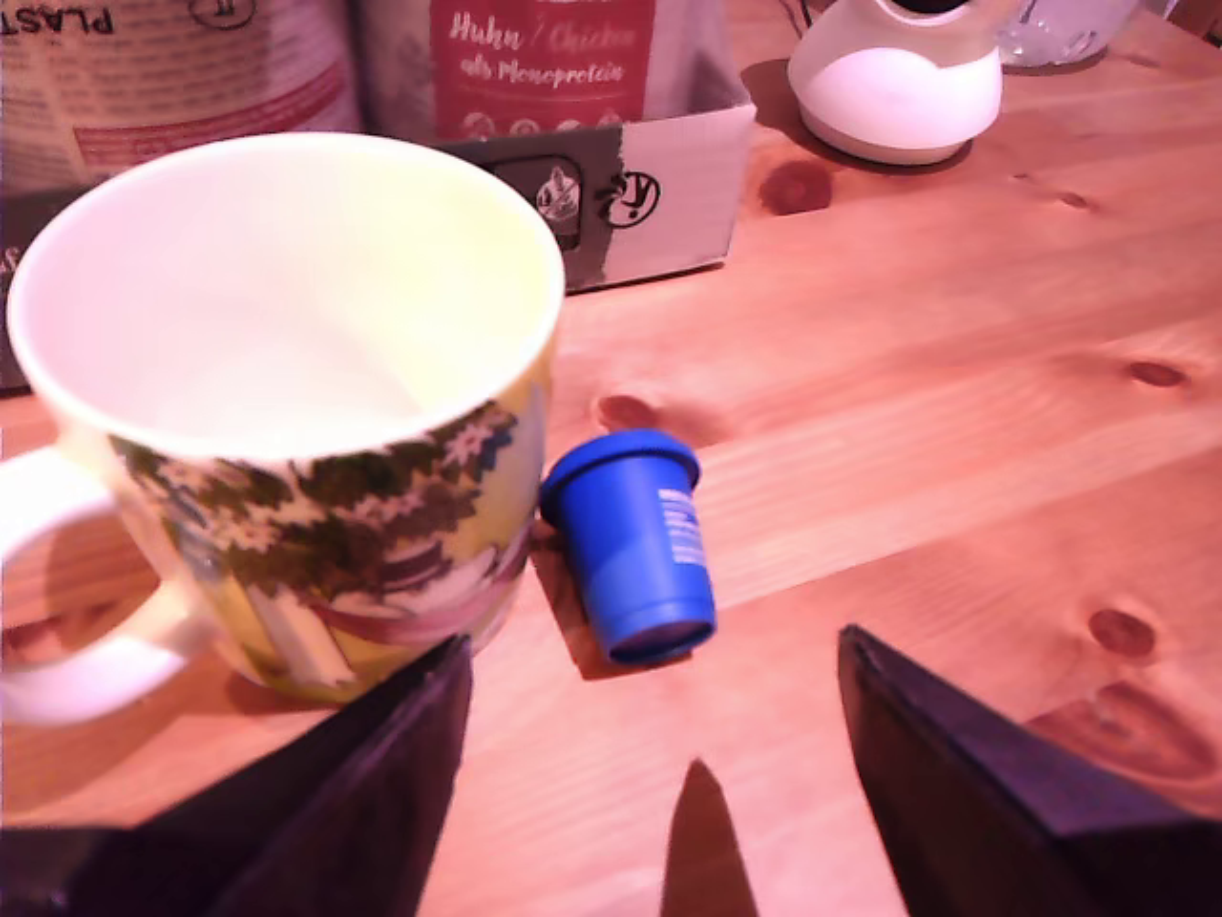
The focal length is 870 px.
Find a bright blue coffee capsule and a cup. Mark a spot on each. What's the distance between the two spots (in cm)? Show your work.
Bright blue coffee capsule: pixel (617, 495), depth ≈ 17.6 cm
Cup: pixel (287, 335), depth ≈ 18.3 cm
Offset across the image ≈ 7.7 cm
Depth offset = 18.3 - 17.6 = 0.7 cm
Straight-line distance = √(offset across the image² + depth offset²) = √(7.7² + 0.7²) = 7.7 cm
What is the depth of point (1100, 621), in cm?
20.2
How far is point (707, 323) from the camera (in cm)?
26.4
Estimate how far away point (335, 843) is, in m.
0.089
